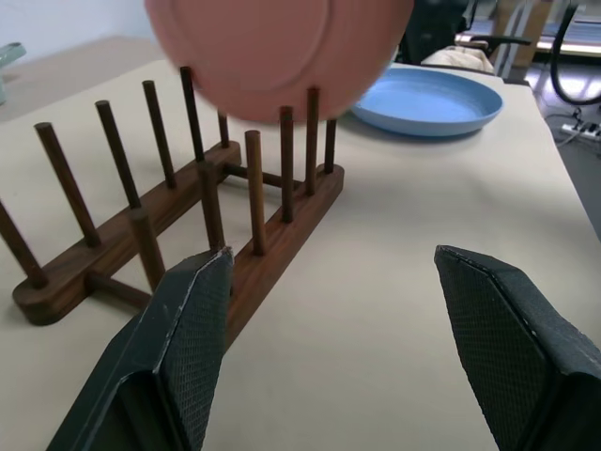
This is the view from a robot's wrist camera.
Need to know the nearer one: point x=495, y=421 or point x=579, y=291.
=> point x=495, y=421
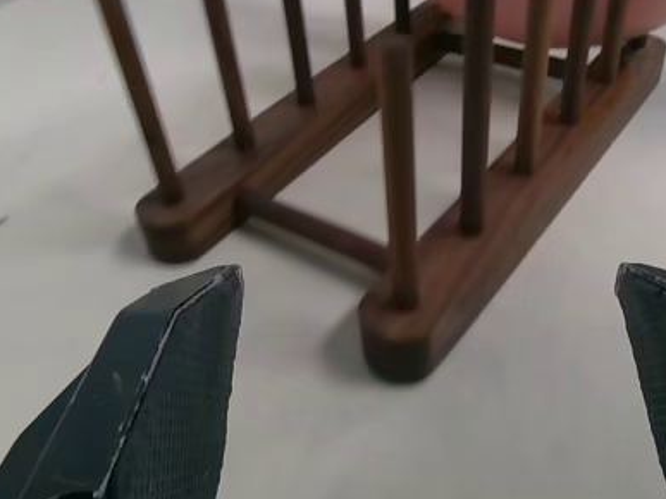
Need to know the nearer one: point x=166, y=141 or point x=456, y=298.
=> point x=456, y=298
